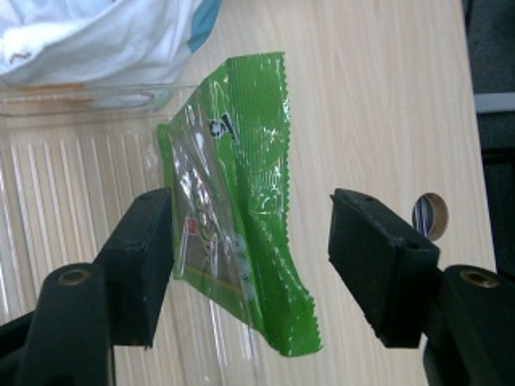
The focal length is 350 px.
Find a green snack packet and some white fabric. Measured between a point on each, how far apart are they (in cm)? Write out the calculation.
Green snack packet: pixel (222, 140), depth: about 13.6 cm
White fabric: pixel (10, 42), depth: about 15.1 cm
Difference across the image: about 10.3 cm
Depth difference = 15.1 - 13.6 = 1.5 cm
Distance = sqrt(difference across the image^2 + depth difference^2) = sqrt(10.3^2 + 1.5^2) = 10.4 cm
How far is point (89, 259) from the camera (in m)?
0.25
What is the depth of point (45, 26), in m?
0.15
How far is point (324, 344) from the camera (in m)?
0.31
